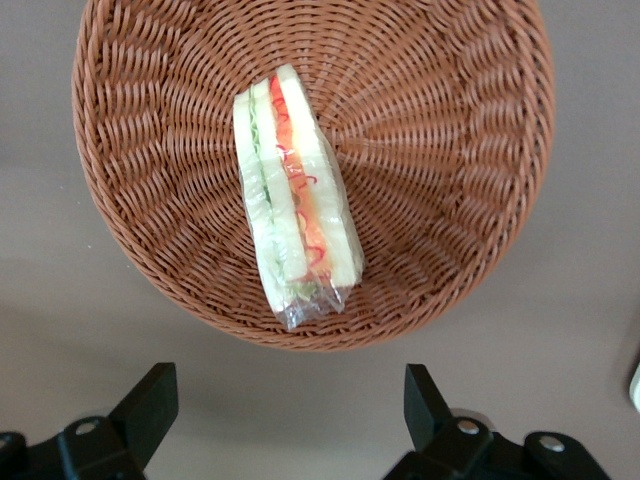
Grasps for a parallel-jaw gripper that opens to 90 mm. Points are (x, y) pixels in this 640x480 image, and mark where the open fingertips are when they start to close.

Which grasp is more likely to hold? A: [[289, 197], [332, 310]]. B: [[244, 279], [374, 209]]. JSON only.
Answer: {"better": "B", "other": "slips"}

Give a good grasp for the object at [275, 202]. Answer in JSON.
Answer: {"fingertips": [[246, 262], [362, 210]]}

